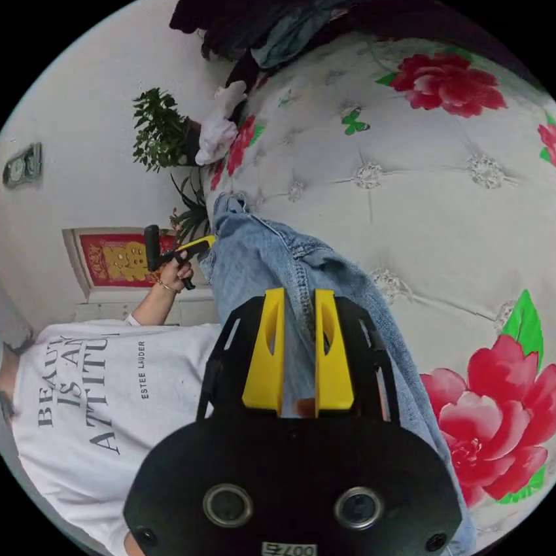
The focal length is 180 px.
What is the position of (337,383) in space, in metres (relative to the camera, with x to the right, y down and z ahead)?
(0.022, 0.039, 0.060)

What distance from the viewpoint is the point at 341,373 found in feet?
0.206

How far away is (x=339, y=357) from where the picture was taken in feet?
0.228

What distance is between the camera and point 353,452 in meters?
0.033

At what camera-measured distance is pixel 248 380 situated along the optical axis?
0.064 metres

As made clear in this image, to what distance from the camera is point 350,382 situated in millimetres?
59

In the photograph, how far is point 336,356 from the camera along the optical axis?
7.0 centimetres

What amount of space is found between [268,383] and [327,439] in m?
0.031

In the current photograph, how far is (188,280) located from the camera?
0.453 m

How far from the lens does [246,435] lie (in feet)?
0.134

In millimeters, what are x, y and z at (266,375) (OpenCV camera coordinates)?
(-5, 38, 66)

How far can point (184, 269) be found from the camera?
0.434 m

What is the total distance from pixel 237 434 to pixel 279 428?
0.042 ft

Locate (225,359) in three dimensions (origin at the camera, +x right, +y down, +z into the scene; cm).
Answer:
(-2.3, 3.5, 7.3)
